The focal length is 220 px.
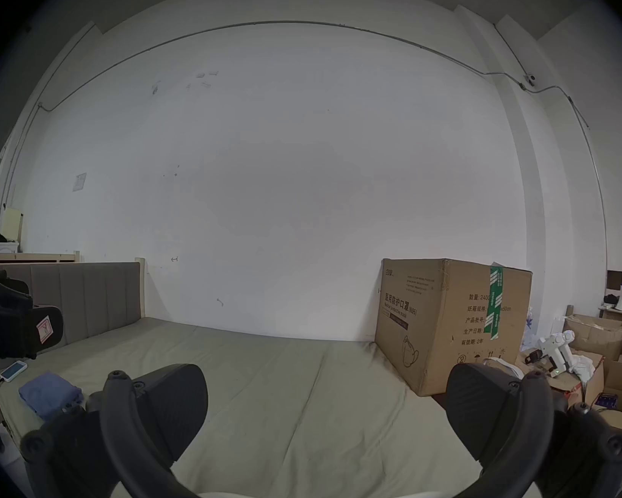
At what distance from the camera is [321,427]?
0.436 metres

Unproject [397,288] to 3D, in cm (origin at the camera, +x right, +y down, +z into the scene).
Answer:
(41.3, 18.3, 95.6)

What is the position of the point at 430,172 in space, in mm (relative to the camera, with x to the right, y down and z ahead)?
(794, -538, 1258)

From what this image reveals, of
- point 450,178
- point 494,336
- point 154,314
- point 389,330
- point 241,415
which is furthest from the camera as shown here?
point 450,178

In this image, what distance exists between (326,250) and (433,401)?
911mm

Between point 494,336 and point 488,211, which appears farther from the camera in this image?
point 488,211

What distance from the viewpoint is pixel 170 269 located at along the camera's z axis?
116.9cm

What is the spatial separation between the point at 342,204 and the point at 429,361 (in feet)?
3.048

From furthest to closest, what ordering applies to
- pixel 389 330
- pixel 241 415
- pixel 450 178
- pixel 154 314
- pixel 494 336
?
pixel 450 178 → pixel 154 314 → pixel 389 330 → pixel 494 336 → pixel 241 415

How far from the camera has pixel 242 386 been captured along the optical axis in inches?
23.70

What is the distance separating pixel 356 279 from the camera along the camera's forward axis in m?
1.204

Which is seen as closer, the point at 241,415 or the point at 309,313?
the point at 241,415

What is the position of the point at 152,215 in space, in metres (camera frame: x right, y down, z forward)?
(-1.057, -0.243, 1.185)

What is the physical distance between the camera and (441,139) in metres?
1.279

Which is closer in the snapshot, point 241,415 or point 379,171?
point 241,415

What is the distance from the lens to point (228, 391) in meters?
0.560

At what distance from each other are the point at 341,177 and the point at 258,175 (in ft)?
1.614

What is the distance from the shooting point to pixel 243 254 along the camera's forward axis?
119.1 centimetres

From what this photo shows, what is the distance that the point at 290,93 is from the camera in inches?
49.75

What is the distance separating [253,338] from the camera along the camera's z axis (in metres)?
1.076

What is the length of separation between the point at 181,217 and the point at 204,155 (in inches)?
16.79

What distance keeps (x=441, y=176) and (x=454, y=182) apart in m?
0.121

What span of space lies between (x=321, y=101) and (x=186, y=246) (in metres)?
1.285
